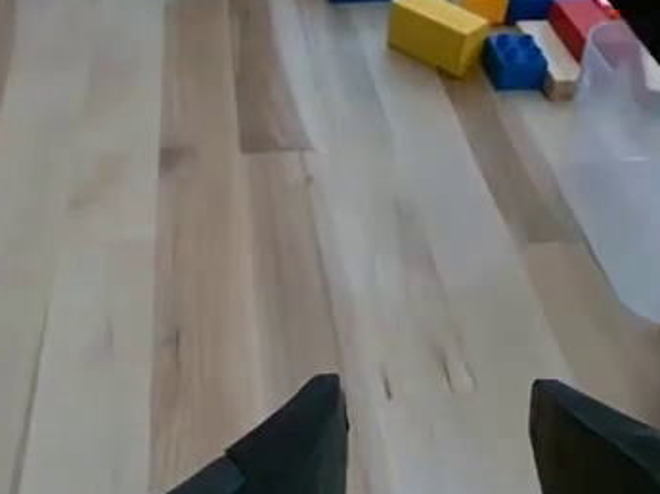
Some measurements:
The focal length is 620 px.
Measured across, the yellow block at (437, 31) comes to 1.5 inches.
